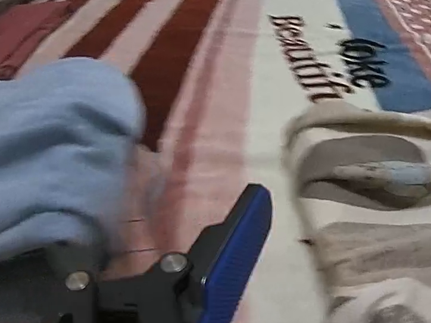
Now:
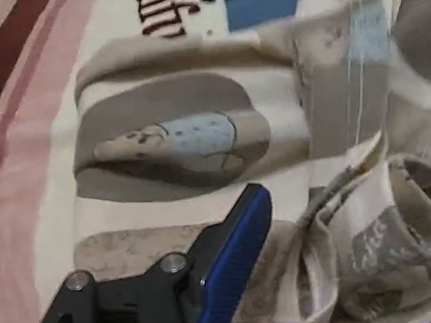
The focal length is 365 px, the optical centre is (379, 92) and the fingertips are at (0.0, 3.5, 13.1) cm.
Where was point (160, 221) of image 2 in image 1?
[376, 220]
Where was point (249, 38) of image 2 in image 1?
[423, 120]
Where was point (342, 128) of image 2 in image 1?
out of view
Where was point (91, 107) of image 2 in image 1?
[318, 142]
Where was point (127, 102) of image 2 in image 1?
[347, 144]
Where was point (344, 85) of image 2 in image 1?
out of view
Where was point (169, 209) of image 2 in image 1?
[380, 214]
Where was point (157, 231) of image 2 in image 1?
[375, 226]
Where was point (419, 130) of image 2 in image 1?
out of view
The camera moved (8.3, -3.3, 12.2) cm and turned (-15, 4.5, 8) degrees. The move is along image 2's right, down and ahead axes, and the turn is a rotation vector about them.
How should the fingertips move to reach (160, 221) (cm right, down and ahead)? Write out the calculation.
In image 1: (376, 220)
Lens distortion: too large to triangulate
Depth ≈ 13.1 cm
Right of the camera ≈ -9.5 cm
Down from the camera ≈ 5.6 cm
From the fingertips = (right, down, depth) - fingertips = (-9.5, 5.6, 13.1) - (0.0, 3.5, 13.1) = (-9.5, 2.1, 0.0) cm
Between the fingers? no
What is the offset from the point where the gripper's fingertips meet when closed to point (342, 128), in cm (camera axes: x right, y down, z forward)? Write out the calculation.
In image 1: out of view, so can't triangulate
Depth ≈ 14.8 cm
Right of the camera = (x - centre x) × depth / focal length = (342 - 379) × 14.8 / 365 = -1.5 cm
Down from the camera = (y - centre y) × depth / focal length = (128 - 92) × 14.8 / 365 = 1.5 cm
From the fingertips = (right, down, depth) - fingertips = (-1.5, 1.5, 14.8) - (0.0, 3.5, 13.1) = (-1.5, -2.0, 1.7) cm
Between the fingers? no
